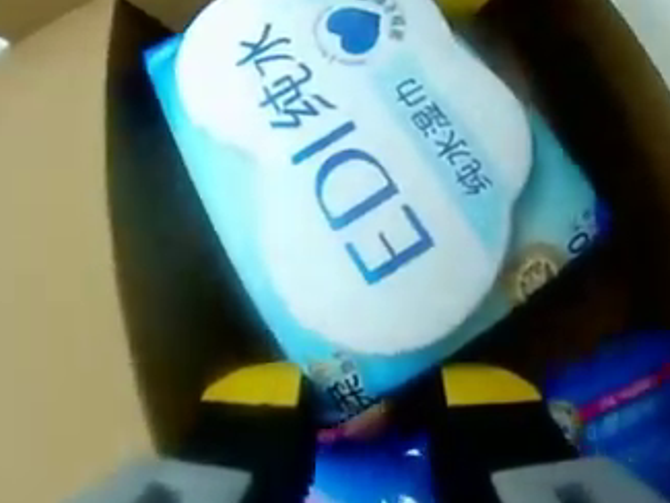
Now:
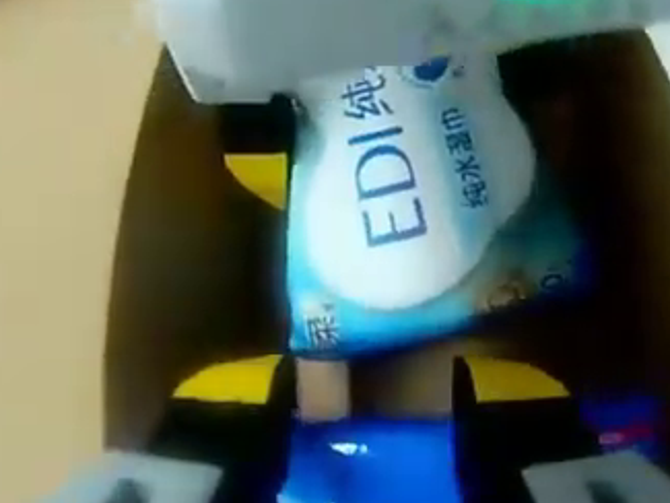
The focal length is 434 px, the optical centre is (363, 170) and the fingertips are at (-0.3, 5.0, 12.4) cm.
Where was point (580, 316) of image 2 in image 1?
[606, 268]
